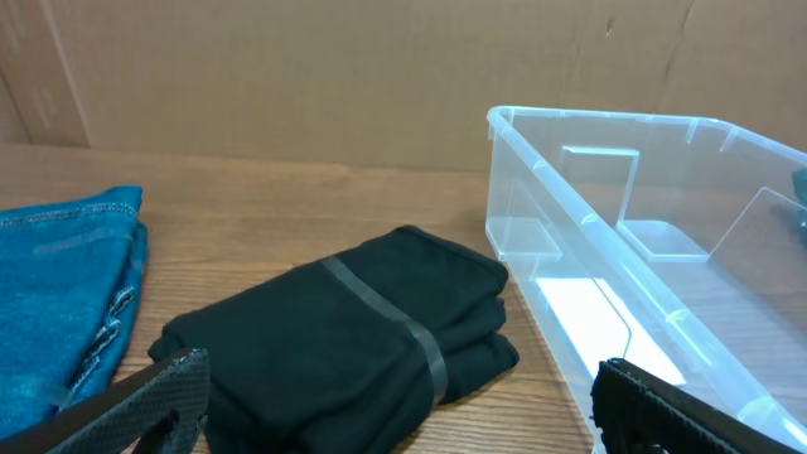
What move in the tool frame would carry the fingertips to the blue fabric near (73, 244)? 265 millimeters to the left, 82 millimeters down, 215 millimeters forward
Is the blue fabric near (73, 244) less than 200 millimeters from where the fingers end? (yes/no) No
